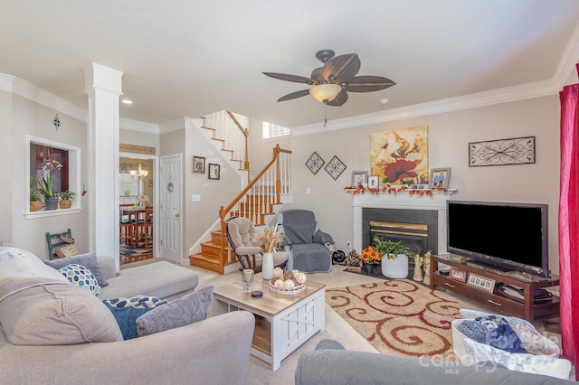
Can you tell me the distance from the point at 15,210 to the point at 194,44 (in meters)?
2.95

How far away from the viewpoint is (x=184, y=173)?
4875 mm

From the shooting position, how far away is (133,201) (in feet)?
28.8

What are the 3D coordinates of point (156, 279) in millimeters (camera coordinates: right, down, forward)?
(-1278, 842, 2568)

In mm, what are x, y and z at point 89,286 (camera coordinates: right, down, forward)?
(-1631, 762, 2168)

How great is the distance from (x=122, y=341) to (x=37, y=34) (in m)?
2.69

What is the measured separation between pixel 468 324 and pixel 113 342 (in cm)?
213

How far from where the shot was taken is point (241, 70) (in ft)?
9.48

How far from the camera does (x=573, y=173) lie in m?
1.82

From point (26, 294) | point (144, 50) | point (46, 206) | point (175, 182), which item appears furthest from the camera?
point (175, 182)

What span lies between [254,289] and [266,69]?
7.38 ft

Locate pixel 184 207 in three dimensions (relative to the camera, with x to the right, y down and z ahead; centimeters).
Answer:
(-192, 27, 486)

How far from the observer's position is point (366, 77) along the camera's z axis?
7.36 feet

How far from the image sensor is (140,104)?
159 inches

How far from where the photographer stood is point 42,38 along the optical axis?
2316 mm

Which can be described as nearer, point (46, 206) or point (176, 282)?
point (176, 282)

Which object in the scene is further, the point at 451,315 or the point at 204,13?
the point at 451,315

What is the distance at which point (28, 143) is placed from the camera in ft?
10.9

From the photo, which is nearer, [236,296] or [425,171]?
[236,296]

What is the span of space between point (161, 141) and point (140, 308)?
14.9 ft

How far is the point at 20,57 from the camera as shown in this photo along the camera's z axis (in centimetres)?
263

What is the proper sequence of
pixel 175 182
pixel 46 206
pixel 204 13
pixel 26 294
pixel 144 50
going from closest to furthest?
pixel 26 294
pixel 204 13
pixel 144 50
pixel 46 206
pixel 175 182

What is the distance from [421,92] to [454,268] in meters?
2.30
